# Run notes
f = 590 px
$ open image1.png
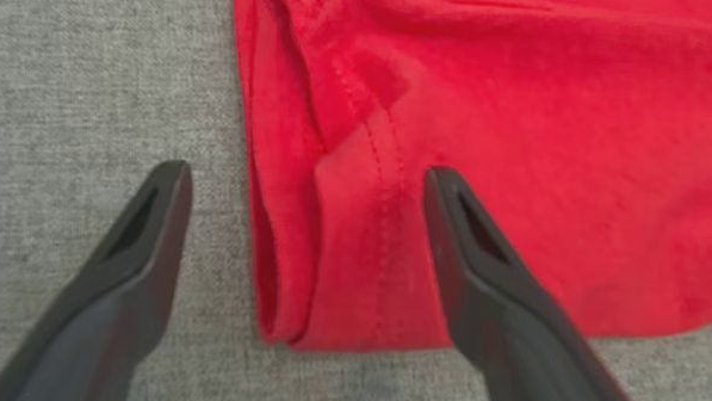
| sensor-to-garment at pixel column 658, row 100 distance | 15.9 cm |
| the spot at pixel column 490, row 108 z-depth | 14.5 cm |
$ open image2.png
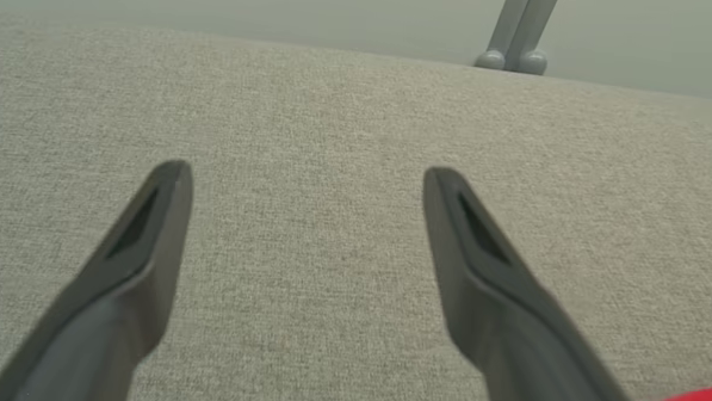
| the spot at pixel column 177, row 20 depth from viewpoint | 65.4 cm |
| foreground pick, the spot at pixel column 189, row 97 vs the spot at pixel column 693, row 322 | the spot at pixel column 693, row 322 |
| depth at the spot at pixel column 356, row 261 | 26.0 cm |
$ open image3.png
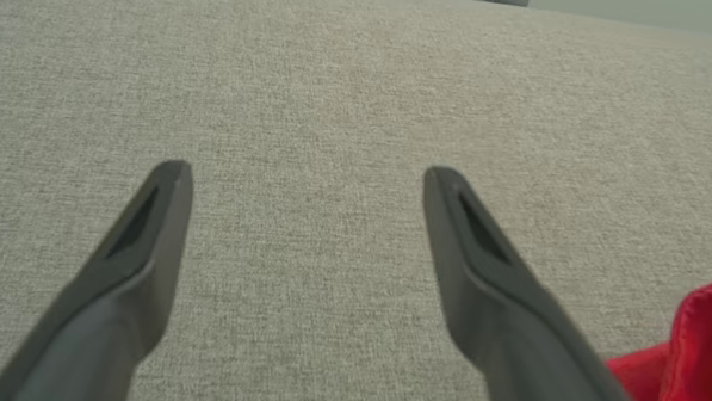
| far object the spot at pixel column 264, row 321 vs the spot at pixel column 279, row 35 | the spot at pixel column 279, row 35 |
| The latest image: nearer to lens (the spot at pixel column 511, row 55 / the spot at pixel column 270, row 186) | the spot at pixel column 270, row 186 |
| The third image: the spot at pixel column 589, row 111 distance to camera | 32.0 cm |
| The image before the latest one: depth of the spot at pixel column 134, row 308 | 8.0 cm |
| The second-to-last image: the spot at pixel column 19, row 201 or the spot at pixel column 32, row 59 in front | the spot at pixel column 19, row 201 |
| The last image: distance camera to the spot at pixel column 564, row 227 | 25.5 cm |
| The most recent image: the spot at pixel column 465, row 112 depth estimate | 29.5 cm |
